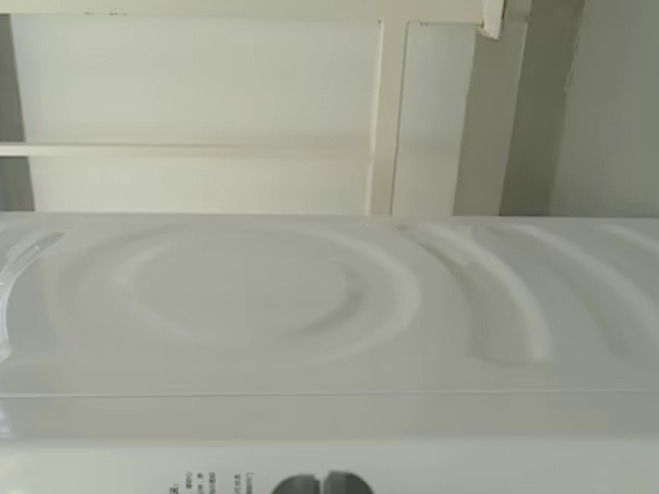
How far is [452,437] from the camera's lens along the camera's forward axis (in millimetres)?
403

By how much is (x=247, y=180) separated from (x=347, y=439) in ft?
2.769

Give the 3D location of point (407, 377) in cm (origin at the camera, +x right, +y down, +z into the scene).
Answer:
(4.5, 7.4, 45.3)

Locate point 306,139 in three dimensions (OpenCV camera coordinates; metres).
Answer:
(-0.034, -0.153, 1.200)

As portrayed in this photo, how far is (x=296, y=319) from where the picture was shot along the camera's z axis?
51.3cm

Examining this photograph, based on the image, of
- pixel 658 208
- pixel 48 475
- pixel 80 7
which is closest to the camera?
pixel 48 475

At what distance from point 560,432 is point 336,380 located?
123 mm

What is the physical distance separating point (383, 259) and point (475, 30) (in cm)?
70.1

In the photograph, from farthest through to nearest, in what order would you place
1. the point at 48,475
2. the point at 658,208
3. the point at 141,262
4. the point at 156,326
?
the point at 658,208 → the point at 141,262 → the point at 156,326 → the point at 48,475

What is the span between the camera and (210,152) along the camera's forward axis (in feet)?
3.772

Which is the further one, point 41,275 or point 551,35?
point 551,35

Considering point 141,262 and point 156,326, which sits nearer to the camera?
point 156,326

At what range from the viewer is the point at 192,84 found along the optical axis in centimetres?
115.6

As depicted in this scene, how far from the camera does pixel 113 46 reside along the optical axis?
1.127 meters

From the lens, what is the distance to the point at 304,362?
0.462 meters

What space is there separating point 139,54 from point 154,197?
0.198 meters

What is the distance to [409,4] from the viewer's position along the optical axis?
1.128m

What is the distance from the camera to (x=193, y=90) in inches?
45.64

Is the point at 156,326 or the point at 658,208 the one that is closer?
the point at 156,326

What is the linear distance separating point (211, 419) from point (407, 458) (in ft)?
0.339

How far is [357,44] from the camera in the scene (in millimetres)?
1165

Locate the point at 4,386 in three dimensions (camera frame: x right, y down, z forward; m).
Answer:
(-0.177, 0.075, 0.422)

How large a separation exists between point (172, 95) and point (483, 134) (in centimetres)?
44.7
